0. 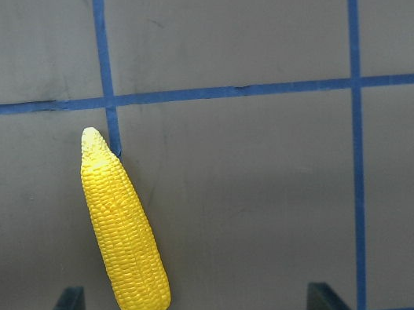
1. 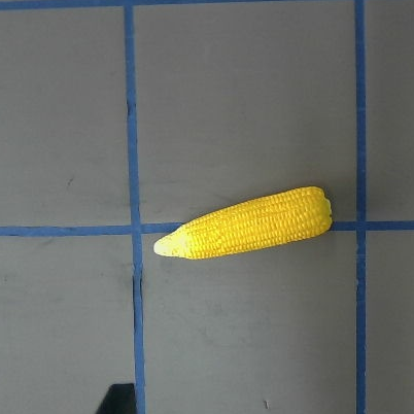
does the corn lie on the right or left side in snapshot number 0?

Left

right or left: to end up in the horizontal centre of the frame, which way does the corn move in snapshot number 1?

Left

